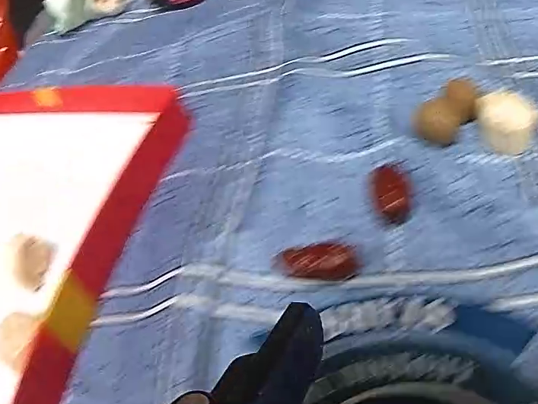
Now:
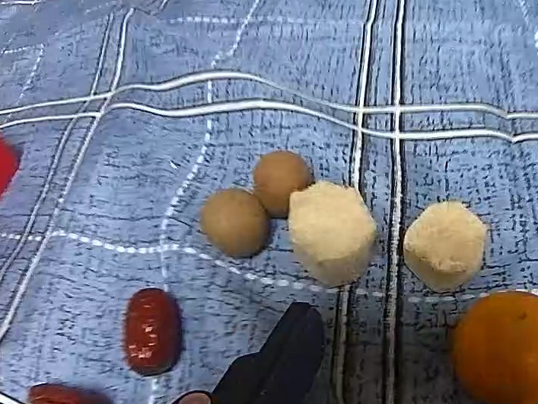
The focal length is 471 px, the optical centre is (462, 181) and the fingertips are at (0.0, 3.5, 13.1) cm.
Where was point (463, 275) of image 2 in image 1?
out of view
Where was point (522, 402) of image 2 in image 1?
out of view
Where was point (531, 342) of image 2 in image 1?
out of view
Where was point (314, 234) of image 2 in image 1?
[501, 118]
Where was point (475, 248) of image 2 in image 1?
out of view
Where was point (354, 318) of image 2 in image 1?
[533, 169]
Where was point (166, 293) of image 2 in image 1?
[395, 172]
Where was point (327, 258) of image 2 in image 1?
[512, 130]
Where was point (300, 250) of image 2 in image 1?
[492, 129]
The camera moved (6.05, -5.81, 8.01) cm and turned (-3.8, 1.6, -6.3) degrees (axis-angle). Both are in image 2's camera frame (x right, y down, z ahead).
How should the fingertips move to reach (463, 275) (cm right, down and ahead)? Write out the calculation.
Same point in image 1: out of view, so can't triangulate
Depth ≈ 14.2 cm
Right of the camera = (x - centre x) · depth / focal length = (463 - 462) · 14.2 / 471 = 0.0 cm
Down from the camera = (y - centre y) · depth / focal length = (275 - 181) · 14.2 / 471 = 2.8 cm
From the fingertips = (right, down, depth) - fingertips = (0.0, 2.8, 14.2) - (0.0, 3.5, 13.1) = (0.0, -0.7, 1.1) cm
If I closed now, would that point be between the fingertips? maybe
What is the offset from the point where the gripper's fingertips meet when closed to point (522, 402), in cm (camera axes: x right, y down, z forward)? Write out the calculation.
Same point in image 1: out of view, so can't triangulate
Depth ≈ 11.1 cm
Right of the camera ≈ 1.5 cm
Down from the camera ≈ 5.7 cm
From the fingertips = (right, down, depth) - fingertips = (1.5, 5.7, 11.1) - (0.0, 3.5, 13.1) = (1.5, 2.2, -2.0) cm
If I closed now, would that point be between the fingertips? maybe
